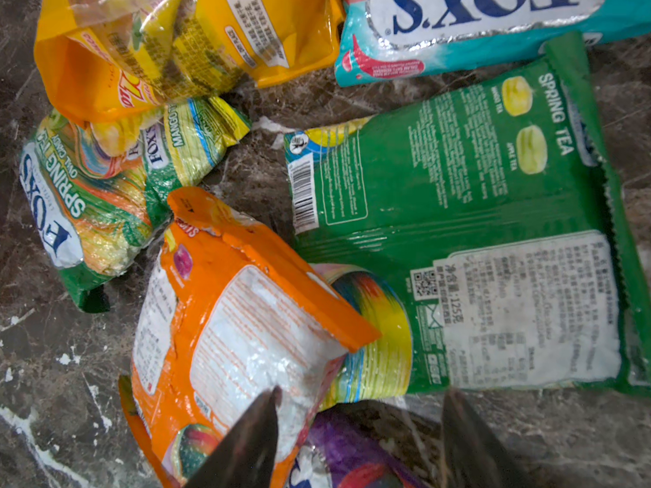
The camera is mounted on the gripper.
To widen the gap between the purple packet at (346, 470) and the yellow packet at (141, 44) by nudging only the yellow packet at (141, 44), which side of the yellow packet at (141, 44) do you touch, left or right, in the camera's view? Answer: right
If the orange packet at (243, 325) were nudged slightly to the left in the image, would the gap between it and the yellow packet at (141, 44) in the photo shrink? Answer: yes
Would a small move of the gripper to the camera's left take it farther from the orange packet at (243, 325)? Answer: no
